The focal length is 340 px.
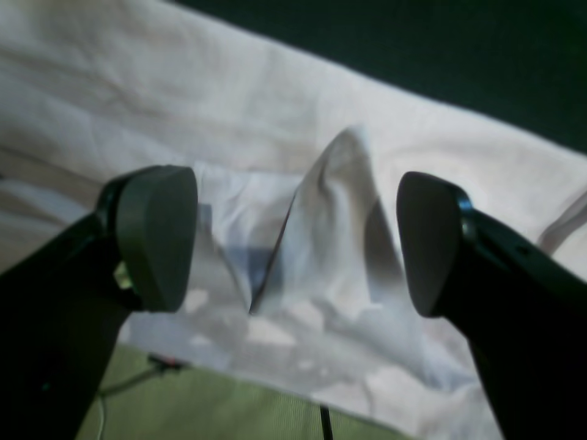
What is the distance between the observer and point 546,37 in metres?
0.199

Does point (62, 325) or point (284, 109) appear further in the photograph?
point (284, 109)

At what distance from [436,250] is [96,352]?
79mm

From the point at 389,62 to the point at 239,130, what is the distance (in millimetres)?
98

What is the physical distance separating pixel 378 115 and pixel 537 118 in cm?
10.6

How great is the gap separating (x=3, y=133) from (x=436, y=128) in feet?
0.819

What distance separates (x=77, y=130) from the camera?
195 mm

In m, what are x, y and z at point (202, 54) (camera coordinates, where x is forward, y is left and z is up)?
(0.190, 0.051, 0.094)

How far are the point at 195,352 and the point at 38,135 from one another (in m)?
0.162

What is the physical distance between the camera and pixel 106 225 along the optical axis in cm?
6.9

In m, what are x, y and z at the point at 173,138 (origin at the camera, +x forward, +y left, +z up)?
(0.196, 0.070, 0.048)

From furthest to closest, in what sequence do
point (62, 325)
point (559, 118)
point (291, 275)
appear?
point (559, 118) → point (291, 275) → point (62, 325)

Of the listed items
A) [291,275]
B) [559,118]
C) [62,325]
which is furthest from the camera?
[559,118]

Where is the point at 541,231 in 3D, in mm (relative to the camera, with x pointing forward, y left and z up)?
(198, -147, -7)

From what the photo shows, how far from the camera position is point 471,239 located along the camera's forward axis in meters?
0.068

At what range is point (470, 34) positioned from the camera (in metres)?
0.198

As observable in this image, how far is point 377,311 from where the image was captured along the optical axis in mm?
141

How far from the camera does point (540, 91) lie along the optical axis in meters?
0.203

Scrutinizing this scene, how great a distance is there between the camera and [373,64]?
0.653ft

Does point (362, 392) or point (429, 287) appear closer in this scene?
point (429, 287)

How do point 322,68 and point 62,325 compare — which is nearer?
point 62,325

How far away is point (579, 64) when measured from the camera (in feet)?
0.662

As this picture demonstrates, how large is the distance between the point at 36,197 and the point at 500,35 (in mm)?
292
